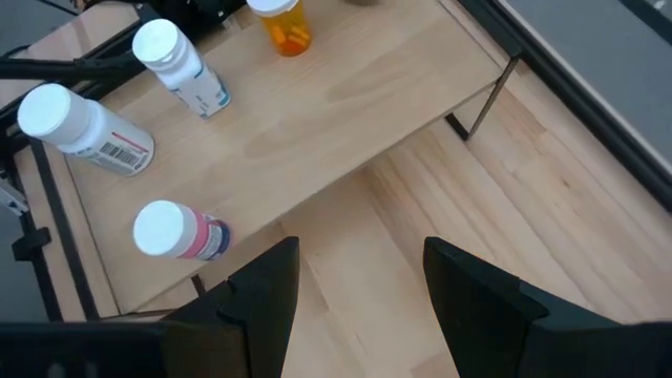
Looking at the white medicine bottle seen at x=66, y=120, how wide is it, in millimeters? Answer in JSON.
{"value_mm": 47}
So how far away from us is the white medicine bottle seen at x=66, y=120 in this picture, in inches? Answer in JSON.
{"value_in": 10.0}
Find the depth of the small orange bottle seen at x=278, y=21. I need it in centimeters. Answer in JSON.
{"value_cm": 29.7}
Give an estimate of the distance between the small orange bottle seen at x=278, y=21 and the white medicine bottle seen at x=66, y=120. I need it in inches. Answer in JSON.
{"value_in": 7.3}
